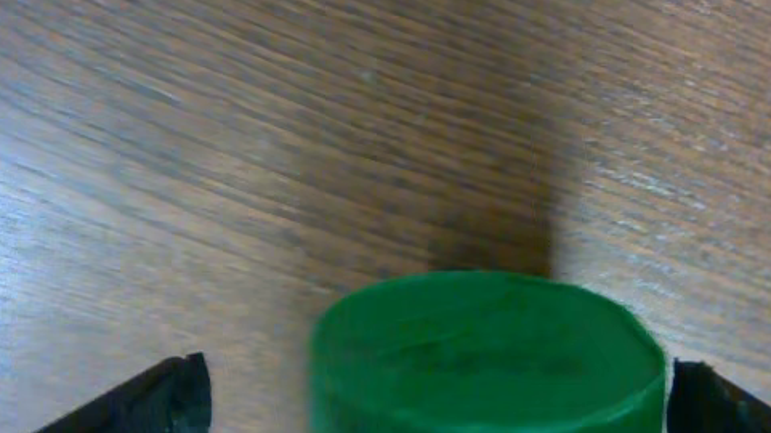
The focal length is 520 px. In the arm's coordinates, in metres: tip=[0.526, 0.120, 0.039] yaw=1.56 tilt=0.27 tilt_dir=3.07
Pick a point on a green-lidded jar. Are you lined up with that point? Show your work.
Green-lidded jar: at (489, 372)
Where the gripper would land: (422, 391)
Gap right in the picture ≈ 0.012 m
Gap up in the picture ≈ 0.004 m
Picture right, in the arm's axes = (cos(yaw), sin(yaw)) = (cos(1.56), sin(1.56)) = (0.011, 1.000)
Picture up, in the arm's axes = (-sin(yaw), cos(yaw)) = (-1.000, 0.011)
Move = gap right * picture right + gap up * picture up = 0.012 * (0.011, 1.000) + 0.004 * (-1.000, 0.011) = (-0.004, 0.012) m
Target = tip + move = (0.526, 0.120) + (-0.004, 0.012) = (0.522, 0.132) m
Length of the move = sqrt((-0.004)^2 + 0.012^2) = 0.013 m
Lined up (within 0.02 m)? 0.013 < 0.02, so yes
